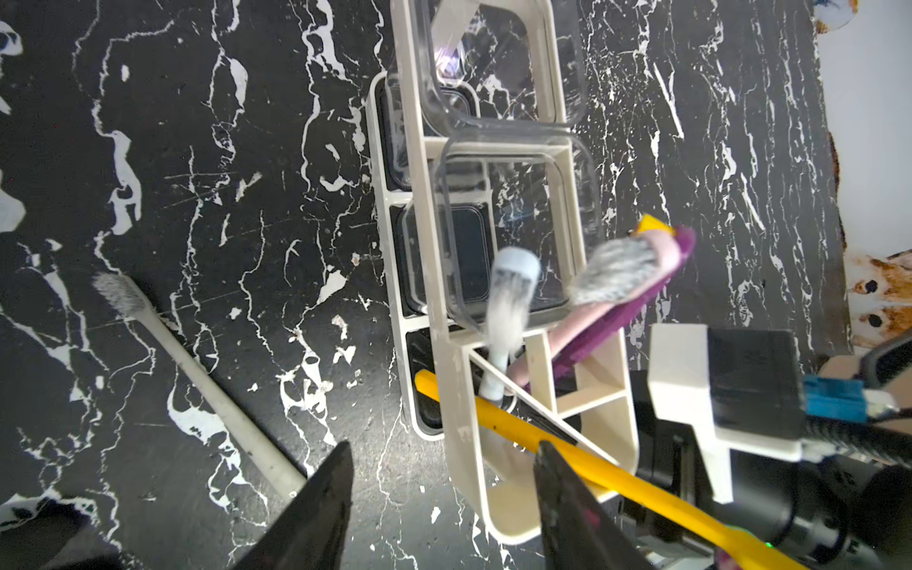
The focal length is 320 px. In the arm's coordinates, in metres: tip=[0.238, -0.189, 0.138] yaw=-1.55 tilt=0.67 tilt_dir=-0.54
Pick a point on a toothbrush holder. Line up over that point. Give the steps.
Toothbrush holder: at (430, 247)
Spot straight below the gripper: (371, 376)
Gap right in the image ≈ 0.005 m
Gap up in the image ≈ 0.065 m
Image right, in the arm's axes = (cos(yaw), sin(yaw)) = (cos(-1.55), sin(-1.55)) = (0.021, -1.000)
Image up, in the arm's axes = (-sin(yaw), cos(yaw)) = (1.000, 0.021)
Move = gap right × image right + gap up × image up = 0.005 × (0.021, -1.000) + 0.065 × (1.000, 0.021) = (0.065, -0.004) m
Target = tip + move = (0.238, -0.189) + (0.065, -0.004) = (0.303, -0.193) m
Distance to move = √(0.065² + (-0.004)²) = 0.065 m
Lined up before the move (within 0.02 m)? 0.065 ≥ 0.02, so no
